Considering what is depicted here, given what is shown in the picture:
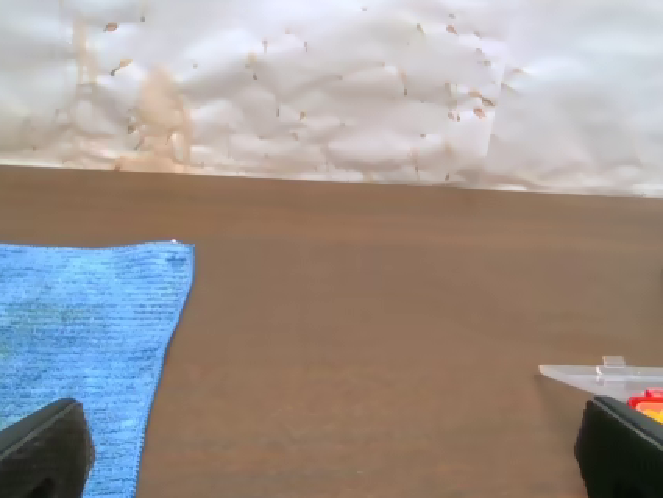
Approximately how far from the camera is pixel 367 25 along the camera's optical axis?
0.553m

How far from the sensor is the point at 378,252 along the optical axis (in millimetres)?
491

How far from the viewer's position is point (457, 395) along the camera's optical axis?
34.1cm

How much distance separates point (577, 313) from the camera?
436 mm

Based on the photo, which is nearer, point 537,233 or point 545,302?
point 545,302

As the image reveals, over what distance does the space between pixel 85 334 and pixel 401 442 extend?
0.225 metres

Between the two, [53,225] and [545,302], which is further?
[53,225]

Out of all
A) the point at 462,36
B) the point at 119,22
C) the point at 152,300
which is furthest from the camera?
the point at 462,36

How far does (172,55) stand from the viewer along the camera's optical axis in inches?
21.55

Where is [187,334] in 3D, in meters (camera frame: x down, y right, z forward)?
(0.062, -0.104, 0.365)

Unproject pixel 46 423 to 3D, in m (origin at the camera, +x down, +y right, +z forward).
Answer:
(0.030, -0.050, 0.087)

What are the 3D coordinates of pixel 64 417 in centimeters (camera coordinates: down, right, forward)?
(3.1, -4.9, 9.2)

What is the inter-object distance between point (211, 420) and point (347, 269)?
199 mm

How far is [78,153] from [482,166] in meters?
0.492

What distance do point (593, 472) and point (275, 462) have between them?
0.225 m

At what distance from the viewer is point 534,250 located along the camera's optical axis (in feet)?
1.718

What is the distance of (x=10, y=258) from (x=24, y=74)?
242 mm

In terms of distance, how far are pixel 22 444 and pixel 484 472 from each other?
10.63 inches

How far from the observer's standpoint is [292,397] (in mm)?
325

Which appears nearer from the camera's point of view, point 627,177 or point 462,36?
point 462,36

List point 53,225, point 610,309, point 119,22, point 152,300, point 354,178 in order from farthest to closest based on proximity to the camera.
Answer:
point 354,178
point 119,22
point 53,225
point 610,309
point 152,300

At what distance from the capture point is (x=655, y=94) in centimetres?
62.2

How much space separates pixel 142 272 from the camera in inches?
16.34
